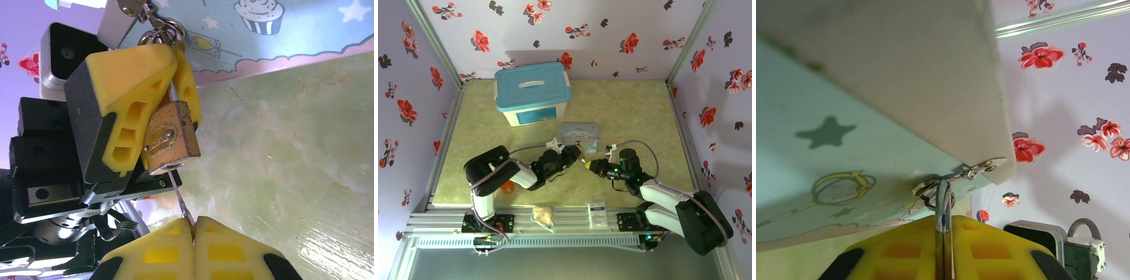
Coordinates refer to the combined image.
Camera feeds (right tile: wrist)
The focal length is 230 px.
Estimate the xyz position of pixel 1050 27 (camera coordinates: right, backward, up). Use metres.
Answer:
(0.314, -0.662, 0.329)

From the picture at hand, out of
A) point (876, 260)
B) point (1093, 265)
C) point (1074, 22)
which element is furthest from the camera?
point (1074, 22)

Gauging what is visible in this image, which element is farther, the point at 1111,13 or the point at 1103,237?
the point at 1111,13

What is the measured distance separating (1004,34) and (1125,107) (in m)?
0.38

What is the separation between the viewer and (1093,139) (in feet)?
1.91

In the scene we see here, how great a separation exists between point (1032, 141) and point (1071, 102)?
0.477 ft

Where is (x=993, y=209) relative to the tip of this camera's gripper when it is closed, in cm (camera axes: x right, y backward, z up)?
(13.5, -52.4, -15.8)

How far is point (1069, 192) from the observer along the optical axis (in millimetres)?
573

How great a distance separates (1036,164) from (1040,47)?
347 millimetres

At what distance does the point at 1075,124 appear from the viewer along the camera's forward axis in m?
0.60

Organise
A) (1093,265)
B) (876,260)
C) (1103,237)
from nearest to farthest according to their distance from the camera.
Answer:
(876,260)
(1093,265)
(1103,237)

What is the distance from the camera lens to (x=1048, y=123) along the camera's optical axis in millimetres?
620

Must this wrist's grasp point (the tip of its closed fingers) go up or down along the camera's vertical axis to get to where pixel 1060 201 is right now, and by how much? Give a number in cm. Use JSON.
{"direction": "down", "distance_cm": 12.6}

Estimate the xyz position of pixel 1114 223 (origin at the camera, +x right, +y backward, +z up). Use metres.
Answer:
(0.402, -0.532, -0.197)

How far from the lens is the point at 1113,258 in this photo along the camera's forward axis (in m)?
0.52

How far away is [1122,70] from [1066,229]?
17.10 inches

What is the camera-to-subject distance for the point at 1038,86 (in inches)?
25.53

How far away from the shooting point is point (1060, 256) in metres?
0.16

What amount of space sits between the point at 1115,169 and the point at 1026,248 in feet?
2.07

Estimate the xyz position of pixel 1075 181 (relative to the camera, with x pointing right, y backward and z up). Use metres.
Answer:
(0.334, -0.575, -0.104)

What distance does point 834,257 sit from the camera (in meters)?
0.15

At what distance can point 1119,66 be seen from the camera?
59.5 cm

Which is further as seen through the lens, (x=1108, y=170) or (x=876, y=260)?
(x=1108, y=170)

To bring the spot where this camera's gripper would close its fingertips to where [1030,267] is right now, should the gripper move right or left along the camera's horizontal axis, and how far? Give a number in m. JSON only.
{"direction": "right", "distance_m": 0.020}

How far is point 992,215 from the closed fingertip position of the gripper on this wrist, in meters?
0.56
